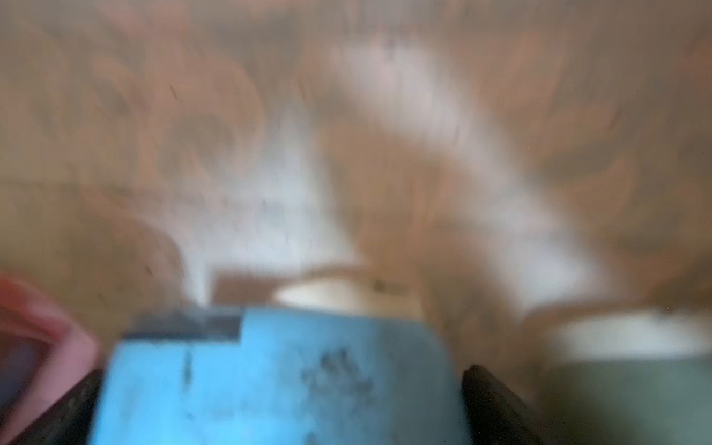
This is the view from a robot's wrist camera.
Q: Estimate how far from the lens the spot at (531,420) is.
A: about 8.7 cm
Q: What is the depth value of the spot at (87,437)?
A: about 7.7 cm
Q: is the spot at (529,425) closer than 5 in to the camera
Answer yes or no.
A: yes
